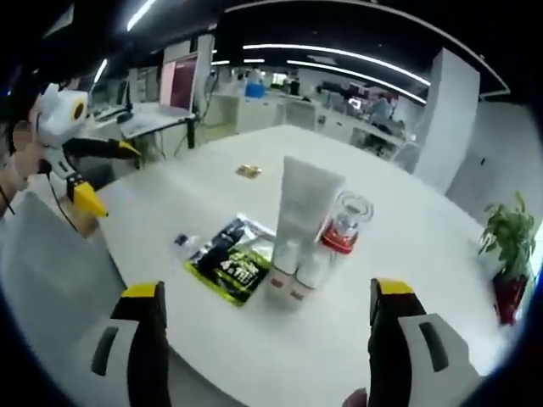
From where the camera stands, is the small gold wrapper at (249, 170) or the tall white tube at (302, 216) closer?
tall white tube

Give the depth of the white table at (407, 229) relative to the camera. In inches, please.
15.8

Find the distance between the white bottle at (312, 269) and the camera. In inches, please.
6.4

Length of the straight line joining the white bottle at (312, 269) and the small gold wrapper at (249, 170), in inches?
16.4

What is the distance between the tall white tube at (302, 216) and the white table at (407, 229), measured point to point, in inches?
17.0

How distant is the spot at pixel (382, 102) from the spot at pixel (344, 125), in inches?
89.4

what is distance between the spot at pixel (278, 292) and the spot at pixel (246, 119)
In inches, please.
118.0

